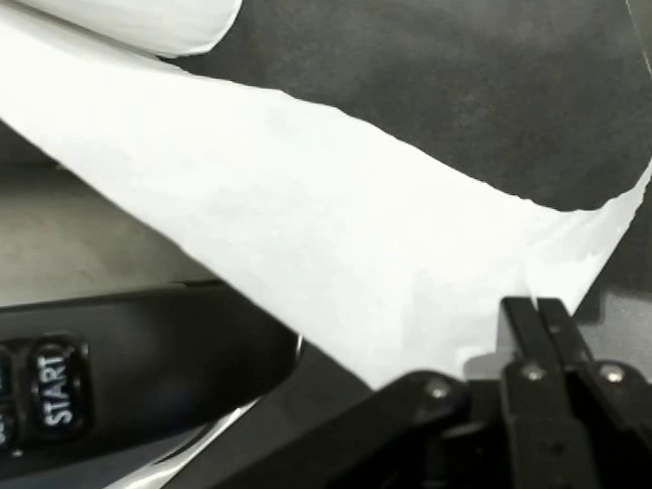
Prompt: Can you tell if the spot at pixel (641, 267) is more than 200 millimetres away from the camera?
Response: yes

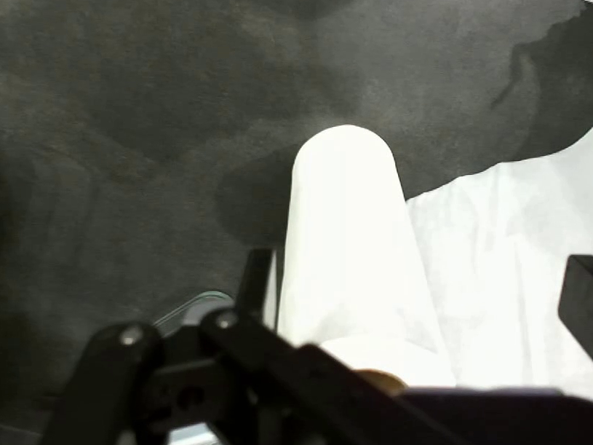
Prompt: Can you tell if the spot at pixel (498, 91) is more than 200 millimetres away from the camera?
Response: yes

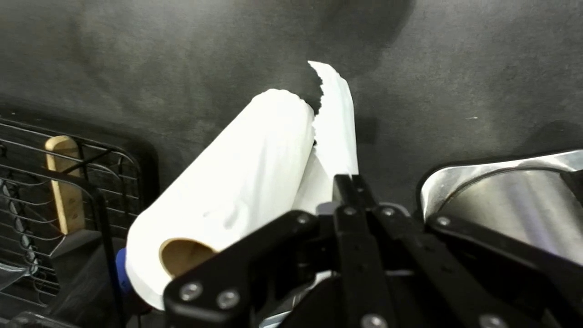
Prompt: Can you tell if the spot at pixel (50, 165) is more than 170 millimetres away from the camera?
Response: yes

